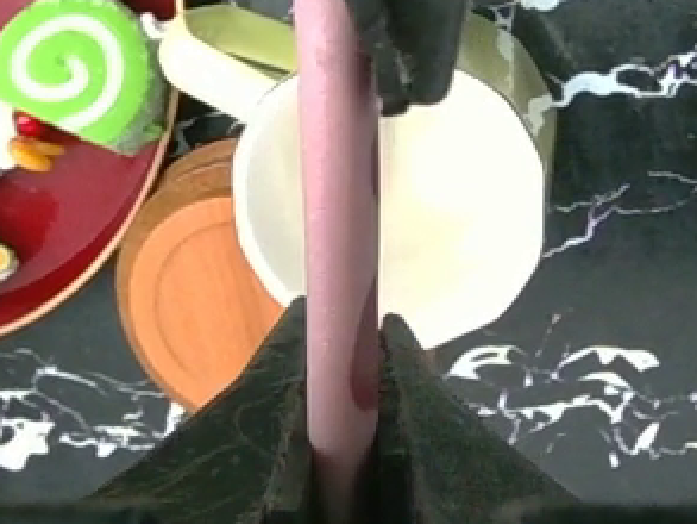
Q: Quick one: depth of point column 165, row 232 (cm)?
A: 36.5
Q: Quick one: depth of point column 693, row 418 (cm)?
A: 38.8
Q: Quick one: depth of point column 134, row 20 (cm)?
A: 34.8
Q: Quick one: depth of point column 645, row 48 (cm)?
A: 34.2
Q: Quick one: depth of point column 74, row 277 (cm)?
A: 39.9
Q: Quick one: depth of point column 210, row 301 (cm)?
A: 37.1
